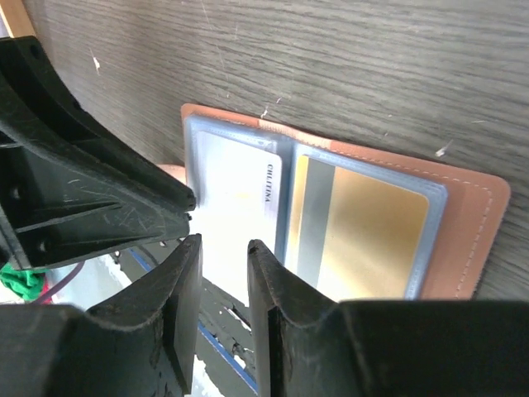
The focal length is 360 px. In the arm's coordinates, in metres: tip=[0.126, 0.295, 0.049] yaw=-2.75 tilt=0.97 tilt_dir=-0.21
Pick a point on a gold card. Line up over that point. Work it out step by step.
Gold card: pixel (357, 215)
Where the gripper would land: (267, 228)
Offset right in the image ≈ 0.040 m
Offset up in the image ≈ 0.019 m
Image right, in the arm's axes = (cos(yaw), sin(yaw)) = (cos(-2.75), sin(-2.75)) = (-0.924, -0.382)
Image up, in the arm's axes = (-sin(yaw), cos(yaw)) = (0.382, -0.924)
Move = offset right × image right + offset up × image up = 0.040 × (-0.924, -0.382) + 0.019 × (0.382, -0.924) = (-0.030, -0.033) m
Goal = tip + move = (0.126, 0.295) + (-0.030, -0.033) = (0.096, 0.262) m
Distance to move = √((-0.030)² + (-0.033)²) = 0.045 m
Lined up before moving (within 0.02 m)? 0.045 ≥ 0.02, so no
